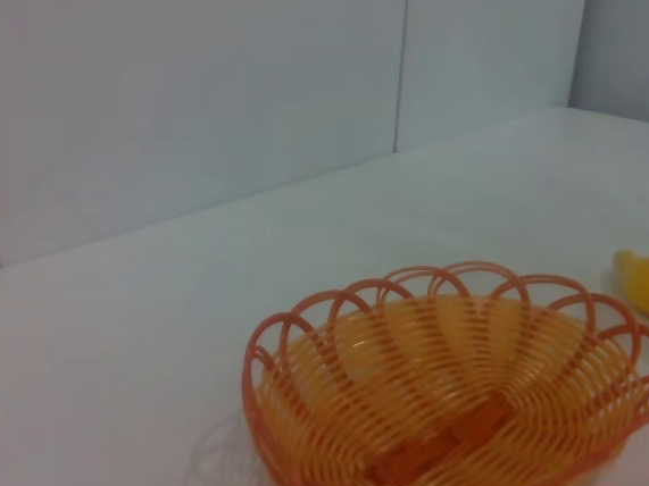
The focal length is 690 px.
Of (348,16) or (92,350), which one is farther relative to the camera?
(348,16)

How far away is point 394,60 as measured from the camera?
2.025 ft

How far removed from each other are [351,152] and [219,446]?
38.1 cm

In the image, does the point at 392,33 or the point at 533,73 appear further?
the point at 533,73

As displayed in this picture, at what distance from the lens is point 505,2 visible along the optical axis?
2.342 ft

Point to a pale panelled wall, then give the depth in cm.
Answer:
(183, 99), 47.0 cm

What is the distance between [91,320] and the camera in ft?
1.204

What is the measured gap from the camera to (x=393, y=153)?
66.5 centimetres

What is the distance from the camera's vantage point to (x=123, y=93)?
436 millimetres

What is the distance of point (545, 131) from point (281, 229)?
1.334 feet

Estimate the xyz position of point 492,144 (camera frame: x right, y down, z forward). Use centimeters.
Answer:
(17.1, -10.0, 71.2)

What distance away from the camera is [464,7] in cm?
66.7

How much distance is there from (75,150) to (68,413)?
0.189 meters

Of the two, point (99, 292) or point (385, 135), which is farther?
point (385, 135)

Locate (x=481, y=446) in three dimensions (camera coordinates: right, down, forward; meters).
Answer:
(0.062, 0.081, 0.277)

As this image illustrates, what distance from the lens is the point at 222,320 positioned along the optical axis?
371 mm

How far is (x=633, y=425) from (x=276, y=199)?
0.348m

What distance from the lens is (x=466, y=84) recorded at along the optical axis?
712 millimetres
